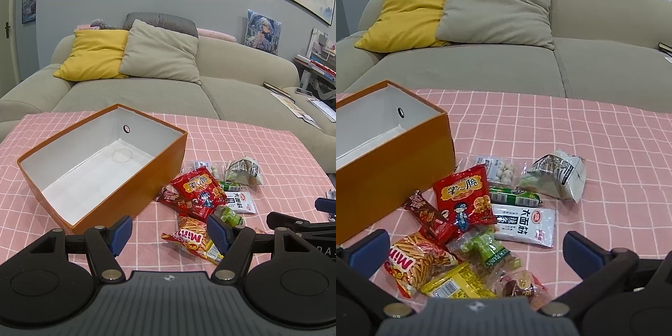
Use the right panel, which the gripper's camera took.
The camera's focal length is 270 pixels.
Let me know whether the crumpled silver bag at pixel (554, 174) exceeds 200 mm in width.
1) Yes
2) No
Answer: 2) No
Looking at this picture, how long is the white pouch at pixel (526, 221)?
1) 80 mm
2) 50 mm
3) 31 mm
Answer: 1) 80 mm
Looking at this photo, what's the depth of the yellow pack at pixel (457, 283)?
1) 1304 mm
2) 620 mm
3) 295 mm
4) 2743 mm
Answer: 3) 295 mm
